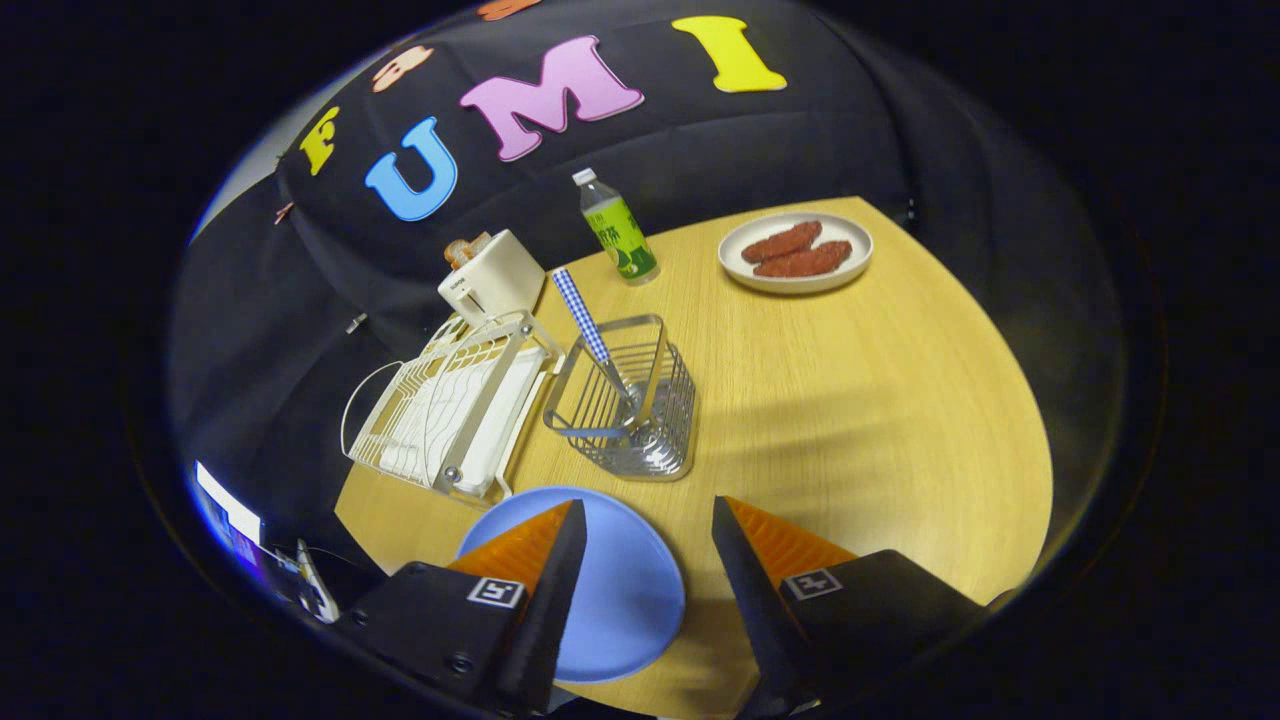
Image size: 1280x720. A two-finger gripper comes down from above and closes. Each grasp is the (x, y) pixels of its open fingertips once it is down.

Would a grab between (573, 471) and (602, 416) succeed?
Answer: Yes

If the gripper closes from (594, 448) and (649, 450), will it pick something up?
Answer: No

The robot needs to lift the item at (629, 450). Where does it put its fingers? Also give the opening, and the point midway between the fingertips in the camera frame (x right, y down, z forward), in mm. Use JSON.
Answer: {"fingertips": [[638, 393], [712, 370]], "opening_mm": 54, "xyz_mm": [17, 7, 220]}

